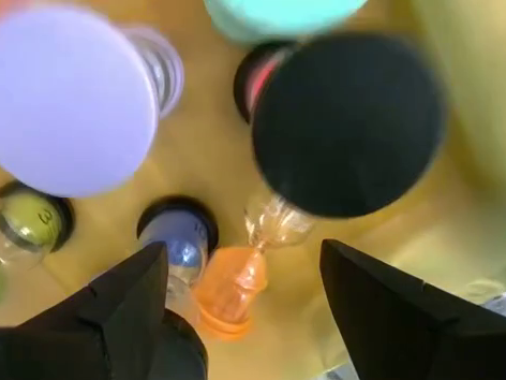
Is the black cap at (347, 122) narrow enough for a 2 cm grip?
No.
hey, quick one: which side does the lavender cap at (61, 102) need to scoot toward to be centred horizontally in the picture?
right
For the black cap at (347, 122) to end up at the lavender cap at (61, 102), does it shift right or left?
left
